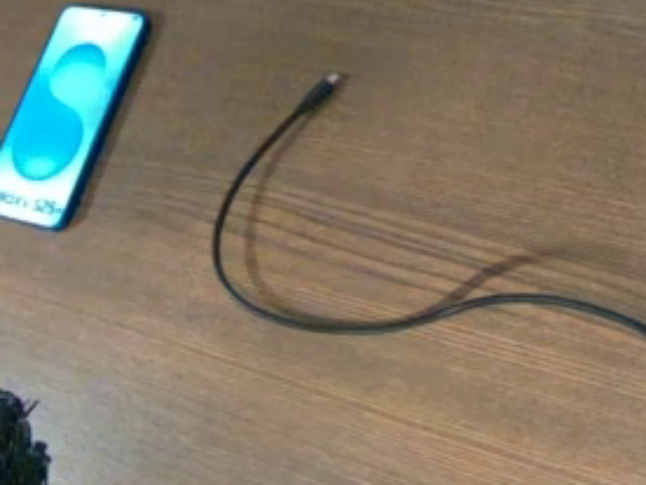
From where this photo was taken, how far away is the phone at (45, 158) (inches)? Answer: ~19.7 in
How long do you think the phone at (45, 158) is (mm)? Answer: ~156 mm
